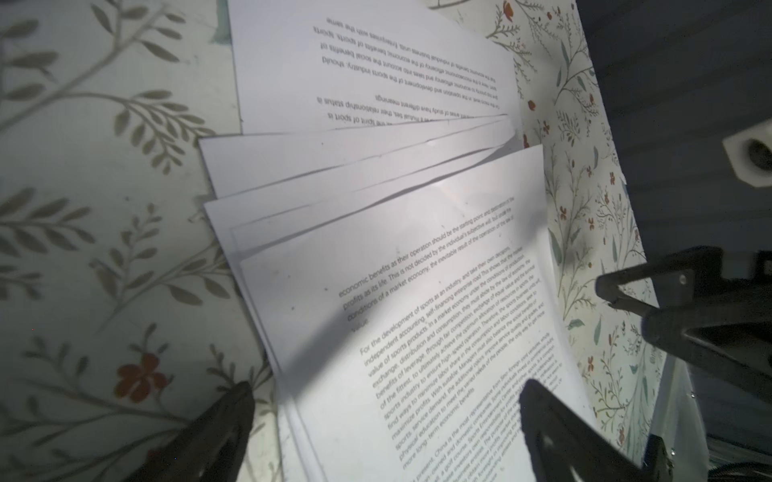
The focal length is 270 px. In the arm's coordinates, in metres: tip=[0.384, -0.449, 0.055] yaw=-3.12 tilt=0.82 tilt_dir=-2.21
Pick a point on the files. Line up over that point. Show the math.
Files: pixel (376, 209)
Spot straight below the gripper: (342, 372)
Gap right in the image ≈ 0.016 m
Gap up in the image ≈ 0.072 m
Image right, in the arm's axes = (cos(yaw), sin(yaw)) = (cos(-3.12), sin(-3.12)) = (-1.000, -0.022)
Image up, in the arm's axes = (-sin(yaw), cos(yaw)) = (0.022, -1.000)
Move = gap right × image right + gap up × image up = 0.016 × (-1.000, -0.022) + 0.072 × (0.022, -1.000) = (-0.014, -0.072) m
Target = tip + move = (0.384, -0.449) + (-0.014, -0.072) = (0.370, -0.521) m
Length of the move = √((-0.014)² + (-0.072)²) = 0.073 m
Lined up before the move (within 0.02 m)? 0.073 ≥ 0.02, so no
